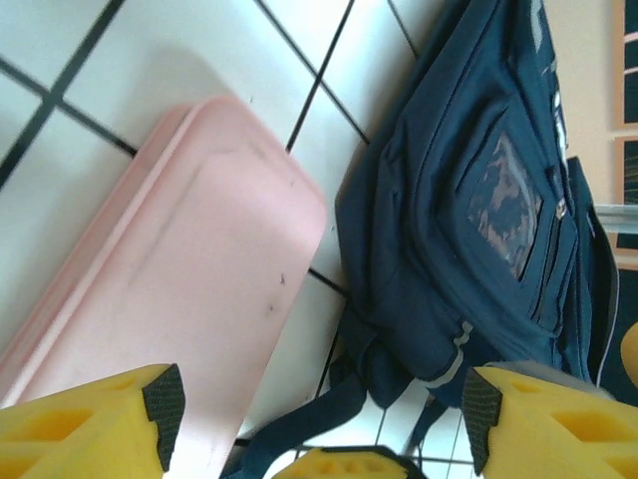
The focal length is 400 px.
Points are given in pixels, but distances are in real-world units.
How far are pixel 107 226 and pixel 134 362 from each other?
0.152 feet

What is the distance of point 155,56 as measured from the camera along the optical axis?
15.5 centimetres

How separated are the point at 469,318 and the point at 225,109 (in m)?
0.20

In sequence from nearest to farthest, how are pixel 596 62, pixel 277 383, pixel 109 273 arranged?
1. pixel 109 273
2. pixel 277 383
3. pixel 596 62

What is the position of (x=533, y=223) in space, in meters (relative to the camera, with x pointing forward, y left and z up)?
(0.286, -0.158, 0.014)

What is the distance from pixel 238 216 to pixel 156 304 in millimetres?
46

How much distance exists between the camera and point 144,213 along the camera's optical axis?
128mm

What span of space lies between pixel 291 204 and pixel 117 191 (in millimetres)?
71

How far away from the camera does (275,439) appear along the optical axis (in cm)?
21.9

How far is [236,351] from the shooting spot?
163mm

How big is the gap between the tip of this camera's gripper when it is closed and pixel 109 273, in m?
0.08

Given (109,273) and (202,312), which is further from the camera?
(202,312)

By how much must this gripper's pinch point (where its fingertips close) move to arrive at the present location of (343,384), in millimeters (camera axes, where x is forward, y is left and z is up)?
(146, -15, -53)

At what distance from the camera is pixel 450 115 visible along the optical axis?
24.0 centimetres

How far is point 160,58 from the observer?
0.16 m

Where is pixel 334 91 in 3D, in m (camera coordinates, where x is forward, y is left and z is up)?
(0.240, -0.011, 0.092)

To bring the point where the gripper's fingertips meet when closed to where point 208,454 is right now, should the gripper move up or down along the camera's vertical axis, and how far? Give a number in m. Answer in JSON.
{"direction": "down", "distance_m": 0.052}

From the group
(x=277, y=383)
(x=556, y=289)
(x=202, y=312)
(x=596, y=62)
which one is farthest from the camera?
(x=596, y=62)

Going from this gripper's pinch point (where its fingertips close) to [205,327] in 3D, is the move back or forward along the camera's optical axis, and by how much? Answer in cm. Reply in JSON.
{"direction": "forward", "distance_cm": 5.7}

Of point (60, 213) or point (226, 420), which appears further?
point (226, 420)

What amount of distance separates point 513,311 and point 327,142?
0.551 ft

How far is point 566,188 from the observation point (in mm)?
324

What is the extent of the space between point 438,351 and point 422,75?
18.7 centimetres

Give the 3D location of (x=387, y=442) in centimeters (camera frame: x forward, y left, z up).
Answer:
(33.2, -5.9, -17.0)

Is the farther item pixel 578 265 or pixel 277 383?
pixel 578 265

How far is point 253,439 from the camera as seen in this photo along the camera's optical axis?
21.1 centimetres

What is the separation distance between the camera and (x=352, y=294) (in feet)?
0.81
